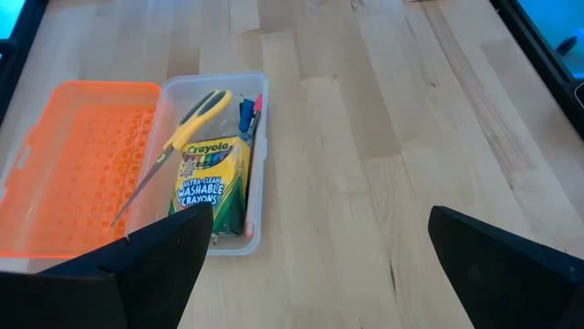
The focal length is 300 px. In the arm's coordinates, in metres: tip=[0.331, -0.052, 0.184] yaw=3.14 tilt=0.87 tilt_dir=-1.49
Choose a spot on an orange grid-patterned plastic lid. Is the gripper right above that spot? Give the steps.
Orange grid-patterned plastic lid: at (71, 182)
Spot straight below the gripper: (328, 288)
Error right in the image ≈ -0.297 m
Error up in the image ≈ 0.121 m
Image right, in the arm's axes = (cos(yaw), sin(yaw)) = (cos(3.14), sin(3.14)) = (-1.000, 0.002)
Image up, in the arm's axes = (-sin(yaw), cos(yaw)) = (-0.002, -1.000)
Move = error right · image right + error up · image up = -0.297 · (-1.000, 0.002) + 0.121 · (-0.002, -1.000) = (0.297, -0.122) m
New position = tip + move = (0.331, -0.052) + (0.297, -0.122) = (0.628, -0.174) m
Distance to move = √(0.297² + (-0.122)²) = 0.321 m
Lined up (within 0.02 m)? 0.321 ≥ 0.02, so no
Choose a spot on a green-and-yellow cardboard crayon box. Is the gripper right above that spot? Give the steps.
Green-and-yellow cardboard crayon box: at (212, 179)
Spot straight below the gripper: (328, 288)
Error right in the image ≈ -0.107 m
Error up in the image ≈ 0.097 m
Image right, in the arm's axes = (cos(yaw), sin(yaw)) = (cos(3.14), sin(3.14)) = (-1.000, 0.002)
Image up, in the arm's axes = (-sin(yaw), cos(yaw)) = (-0.002, -1.000)
Move = error right · image right + error up · image up = -0.107 · (-1.000, 0.002) + 0.097 · (-0.002, -1.000) = (0.107, -0.097) m
New position = tip + move = (0.331, -0.052) + (0.107, -0.097) = (0.438, -0.149) m
Distance to move = √(0.107² + (-0.097)²) = 0.144 m
Lined up (within 0.02 m)? 0.144 ≥ 0.02, so no
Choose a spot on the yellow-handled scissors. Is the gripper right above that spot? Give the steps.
Yellow-handled scissors: at (213, 103)
Spot straight below the gripper: (328, 288)
Error right in the image ≈ -0.121 m
Error up in the image ≈ 0.200 m
Image right, in the arm's axes = (cos(yaw), sin(yaw)) = (cos(3.14), sin(3.14)) = (-1.000, 0.002)
Image up, in the arm's axes = (-sin(yaw), cos(yaw)) = (-0.002, -1.000)
Move = error right · image right + error up · image up = -0.121 · (-1.000, 0.002) + 0.200 · (-0.002, -1.000) = (0.121, -0.200) m
New position = tip + move = (0.331, -0.052) + (0.121, -0.200) = (0.452, -0.252) m
Distance to move = √(0.121² + (-0.200)²) = 0.234 m
Lined up (within 0.02 m)? 0.234 ≥ 0.02, so no
